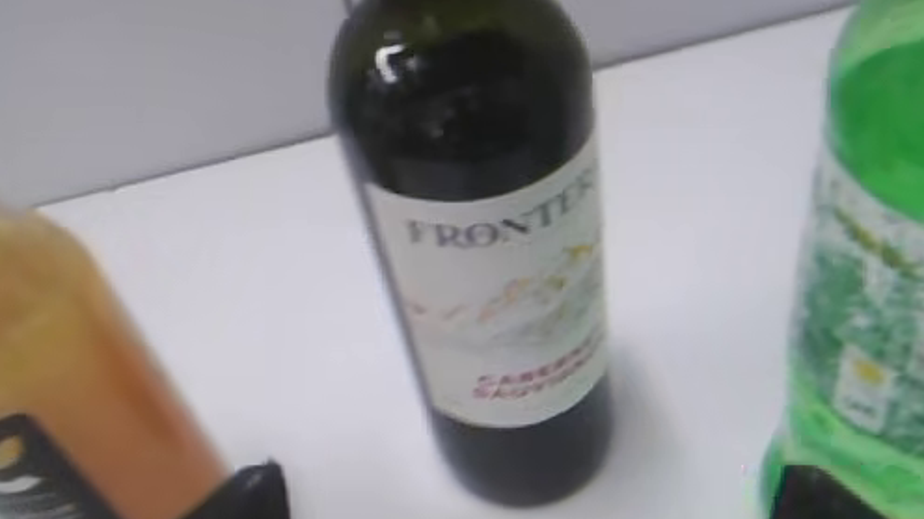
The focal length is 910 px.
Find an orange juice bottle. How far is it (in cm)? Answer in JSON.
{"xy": [41, 404], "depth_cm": 21.6}
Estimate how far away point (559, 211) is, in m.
0.205
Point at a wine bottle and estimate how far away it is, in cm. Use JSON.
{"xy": [459, 73], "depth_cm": 17.8}
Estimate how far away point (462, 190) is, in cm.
19.0
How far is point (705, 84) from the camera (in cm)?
44.1
